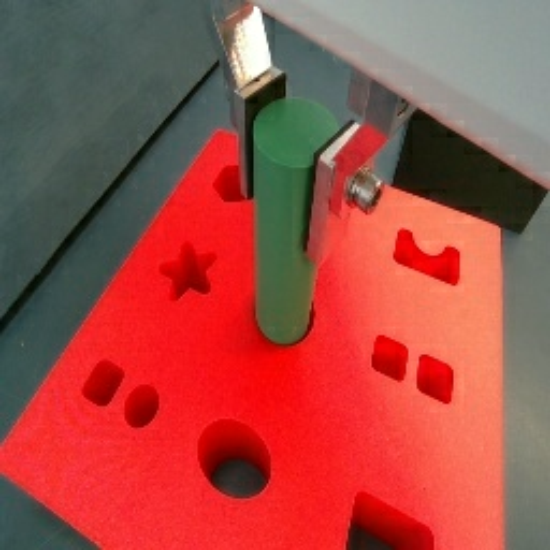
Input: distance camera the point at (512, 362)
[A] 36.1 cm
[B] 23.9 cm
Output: B
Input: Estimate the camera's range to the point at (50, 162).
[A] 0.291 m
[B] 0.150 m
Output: A
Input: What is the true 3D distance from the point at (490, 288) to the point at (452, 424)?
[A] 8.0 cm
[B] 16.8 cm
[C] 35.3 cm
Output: A
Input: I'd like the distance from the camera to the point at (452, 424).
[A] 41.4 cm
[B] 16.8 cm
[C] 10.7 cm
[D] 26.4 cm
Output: B
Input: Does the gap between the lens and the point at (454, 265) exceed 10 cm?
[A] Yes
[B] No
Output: A
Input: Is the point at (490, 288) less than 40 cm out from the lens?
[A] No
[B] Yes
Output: B
